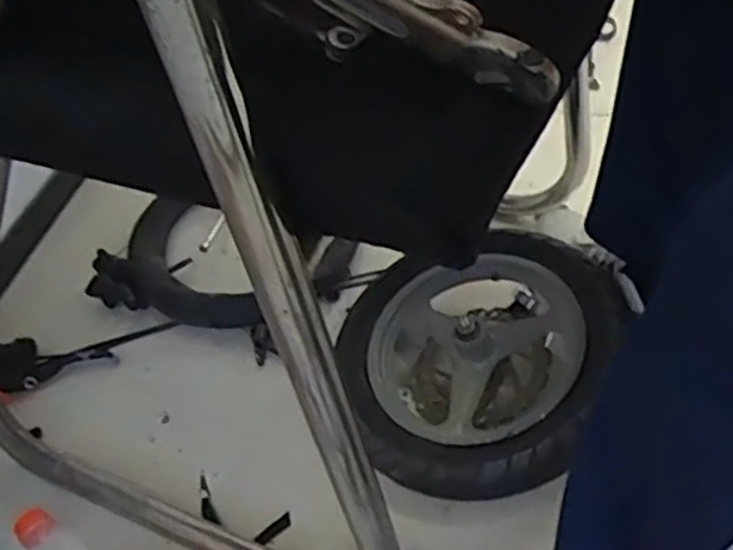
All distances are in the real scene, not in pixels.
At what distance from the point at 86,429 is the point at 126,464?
64 mm

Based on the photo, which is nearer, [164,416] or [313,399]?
[313,399]

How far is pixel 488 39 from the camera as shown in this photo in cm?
34.7

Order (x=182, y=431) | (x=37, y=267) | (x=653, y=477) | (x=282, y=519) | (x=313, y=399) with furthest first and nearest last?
(x=37, y=267) → (x=182, y=431) → (x=282, y=519) → (x=313, y=399) → (x=653, y=477)

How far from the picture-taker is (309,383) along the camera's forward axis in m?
0.425

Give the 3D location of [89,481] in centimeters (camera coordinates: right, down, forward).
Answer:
(-26.0, 19.5, 74.8)

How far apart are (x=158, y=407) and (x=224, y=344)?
10.1 centimetres

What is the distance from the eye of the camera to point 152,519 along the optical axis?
0.719 metres

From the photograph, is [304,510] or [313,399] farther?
[304,510]

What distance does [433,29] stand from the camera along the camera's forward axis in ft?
1.171

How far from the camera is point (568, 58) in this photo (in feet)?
1.587

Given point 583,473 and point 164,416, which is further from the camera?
point 164,416

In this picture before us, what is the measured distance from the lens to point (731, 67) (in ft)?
1.860

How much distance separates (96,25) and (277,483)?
0.467m

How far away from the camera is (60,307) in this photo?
2.973ft

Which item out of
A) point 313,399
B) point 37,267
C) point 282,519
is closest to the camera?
point 313,399

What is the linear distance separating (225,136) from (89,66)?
0.419ft

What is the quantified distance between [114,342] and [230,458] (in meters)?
0.214

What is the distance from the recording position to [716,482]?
0.821 ft

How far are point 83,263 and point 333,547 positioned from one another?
45.4cm

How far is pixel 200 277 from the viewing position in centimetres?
97.1

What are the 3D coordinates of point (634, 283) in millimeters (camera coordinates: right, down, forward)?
(259, 9, 741)

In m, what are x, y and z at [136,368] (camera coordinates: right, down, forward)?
(-0.253, 0.103, 0.870)
